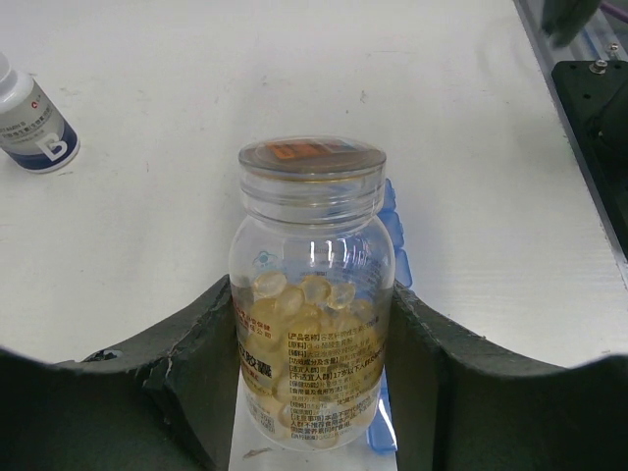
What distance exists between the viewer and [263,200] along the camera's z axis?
9.4 cm

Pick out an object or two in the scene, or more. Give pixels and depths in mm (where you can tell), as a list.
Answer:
- clear bottle (312,294)
- tan pills (299,309): 102 mm

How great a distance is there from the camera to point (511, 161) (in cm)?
30.6

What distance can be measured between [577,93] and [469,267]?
20.5 centimetres

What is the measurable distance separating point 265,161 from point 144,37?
0.401 m

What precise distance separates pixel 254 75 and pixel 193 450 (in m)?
0.350

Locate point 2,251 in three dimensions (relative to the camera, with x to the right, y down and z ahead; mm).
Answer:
(-229, 9, 279)

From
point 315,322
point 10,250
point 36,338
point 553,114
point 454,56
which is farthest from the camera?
point 454,56

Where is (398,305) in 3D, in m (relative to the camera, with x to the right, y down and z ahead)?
(0.025, 0.020, 0.114)

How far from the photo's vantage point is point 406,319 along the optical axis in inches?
4.12

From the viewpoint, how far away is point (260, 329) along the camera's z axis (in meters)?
0.108

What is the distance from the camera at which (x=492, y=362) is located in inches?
2.70

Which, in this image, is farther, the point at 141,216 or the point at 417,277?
the point at 141,216

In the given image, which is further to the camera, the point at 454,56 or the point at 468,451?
the point at 454,56

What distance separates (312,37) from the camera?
393mm

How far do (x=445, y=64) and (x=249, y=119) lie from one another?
0.642 feet

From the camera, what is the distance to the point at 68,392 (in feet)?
0.153

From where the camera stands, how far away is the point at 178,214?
0.290m
